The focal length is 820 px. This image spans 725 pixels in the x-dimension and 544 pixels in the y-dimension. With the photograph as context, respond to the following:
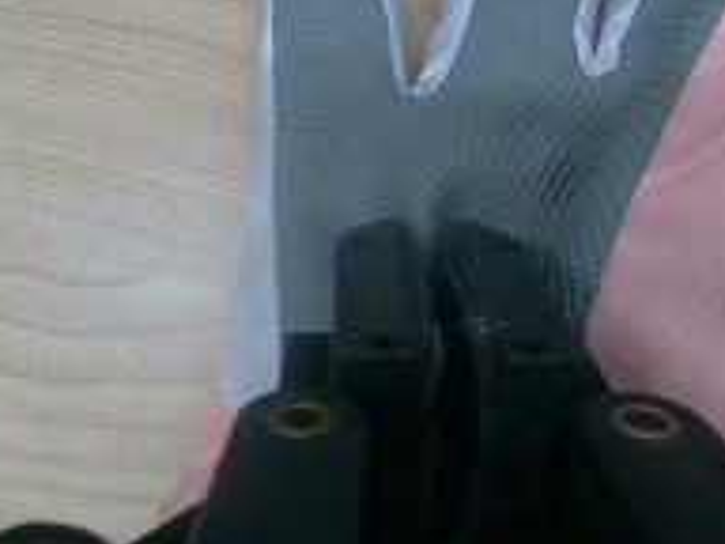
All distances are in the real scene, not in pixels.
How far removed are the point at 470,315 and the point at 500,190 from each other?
0.04 meters

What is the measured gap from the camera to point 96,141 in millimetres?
163

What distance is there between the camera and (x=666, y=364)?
0.10 meters

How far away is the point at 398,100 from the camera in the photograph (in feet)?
0.44

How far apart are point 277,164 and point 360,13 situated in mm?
34

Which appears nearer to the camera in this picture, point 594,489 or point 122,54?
point 594,489

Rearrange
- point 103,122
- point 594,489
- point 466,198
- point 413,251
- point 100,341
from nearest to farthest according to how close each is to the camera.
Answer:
point 594,489
point 413,251
point 466,198
point 100,341
point 103,122

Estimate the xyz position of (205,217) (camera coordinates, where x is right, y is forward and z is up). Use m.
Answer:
(-0.029, 0.151, 0.010)

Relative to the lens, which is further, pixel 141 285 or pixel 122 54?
pixel 122 54

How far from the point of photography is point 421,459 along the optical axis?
0.08 meters

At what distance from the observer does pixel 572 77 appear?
126 millimetres

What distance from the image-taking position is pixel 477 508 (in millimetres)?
80

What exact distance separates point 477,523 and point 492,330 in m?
0.02

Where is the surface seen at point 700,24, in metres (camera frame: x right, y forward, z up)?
(0.045, 0.111, 0.033)

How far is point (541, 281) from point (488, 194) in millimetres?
32

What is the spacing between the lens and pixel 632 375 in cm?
9.8

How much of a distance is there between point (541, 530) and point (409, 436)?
1.6 centimetres

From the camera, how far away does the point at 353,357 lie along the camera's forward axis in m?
0.08

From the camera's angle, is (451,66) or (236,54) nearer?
(451,66)

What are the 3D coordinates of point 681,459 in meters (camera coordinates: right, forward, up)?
(0.026, 0.068, -0.015)

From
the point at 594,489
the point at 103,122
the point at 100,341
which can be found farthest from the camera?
the point at 103,122

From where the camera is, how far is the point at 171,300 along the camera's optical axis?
0.14 metres
